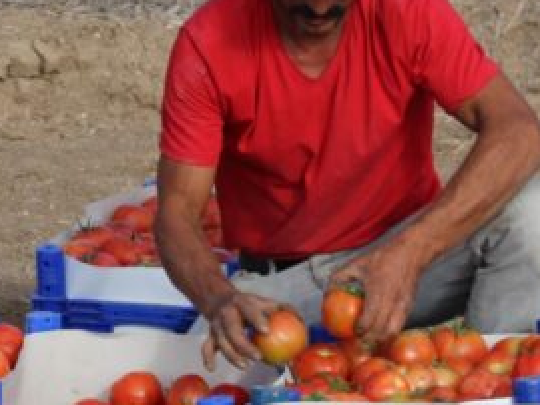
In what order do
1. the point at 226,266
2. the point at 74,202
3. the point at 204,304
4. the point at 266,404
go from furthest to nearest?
the point at 74,202 → the point at 226,266 → the point at 204,304 → the point at 266,404

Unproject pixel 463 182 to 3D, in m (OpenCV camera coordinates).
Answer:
(0.39, -0.04, 9.54)

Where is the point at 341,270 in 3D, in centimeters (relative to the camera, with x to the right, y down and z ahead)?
(14, 13, 914)

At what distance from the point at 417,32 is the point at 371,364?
1.00 metres

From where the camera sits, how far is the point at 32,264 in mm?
13845

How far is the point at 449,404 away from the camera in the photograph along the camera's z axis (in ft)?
25.3

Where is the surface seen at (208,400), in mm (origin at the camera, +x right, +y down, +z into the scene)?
(-96, 306, 7326)

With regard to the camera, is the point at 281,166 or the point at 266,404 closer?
the point at 266,404

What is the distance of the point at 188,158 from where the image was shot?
378 inches

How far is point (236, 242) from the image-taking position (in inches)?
417

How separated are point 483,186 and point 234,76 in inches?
22.6

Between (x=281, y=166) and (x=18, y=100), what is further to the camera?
(x=18, y=100)

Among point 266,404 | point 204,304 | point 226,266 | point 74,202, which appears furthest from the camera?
point 74,202

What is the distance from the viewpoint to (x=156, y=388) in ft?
29.4

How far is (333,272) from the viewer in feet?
32.8

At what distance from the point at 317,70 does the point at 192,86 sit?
30cm

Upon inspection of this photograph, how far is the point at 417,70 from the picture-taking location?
9.72 metres

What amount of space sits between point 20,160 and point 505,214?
638 centimetres

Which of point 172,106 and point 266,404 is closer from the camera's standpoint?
point 266,404

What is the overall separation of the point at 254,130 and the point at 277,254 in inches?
22.0

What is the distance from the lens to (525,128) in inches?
378

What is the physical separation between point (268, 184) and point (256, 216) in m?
0.17

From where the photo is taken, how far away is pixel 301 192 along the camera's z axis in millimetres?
10230
